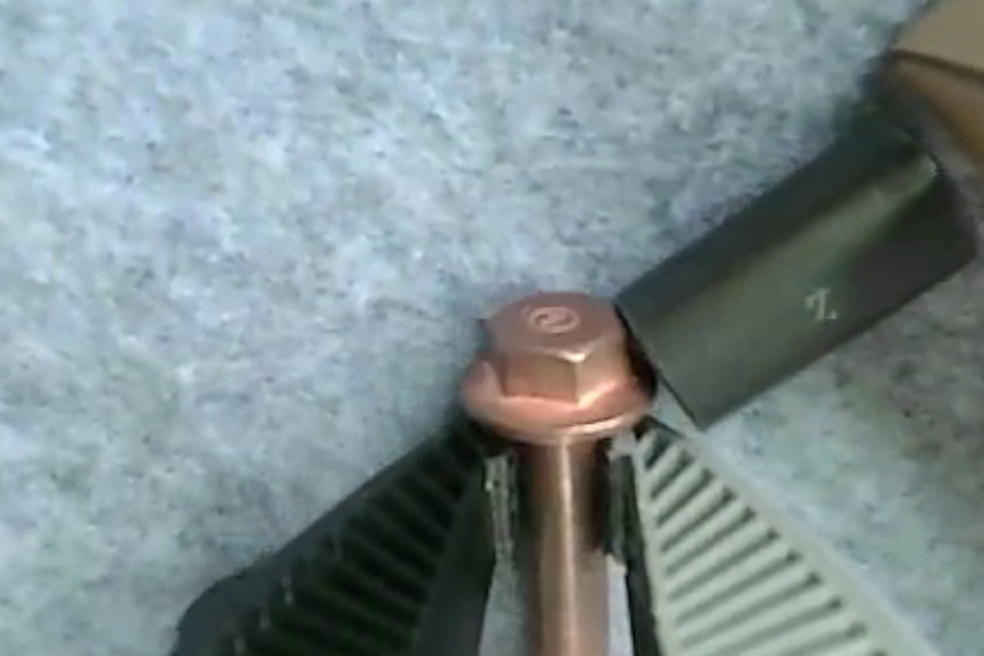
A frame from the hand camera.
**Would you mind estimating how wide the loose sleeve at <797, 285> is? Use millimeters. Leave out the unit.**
17

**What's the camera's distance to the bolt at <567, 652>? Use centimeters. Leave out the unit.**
11.8

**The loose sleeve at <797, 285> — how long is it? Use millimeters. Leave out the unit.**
35

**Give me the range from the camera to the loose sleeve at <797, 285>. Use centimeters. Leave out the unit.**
10.5

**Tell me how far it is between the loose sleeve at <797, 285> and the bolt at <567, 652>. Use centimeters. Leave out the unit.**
4.9

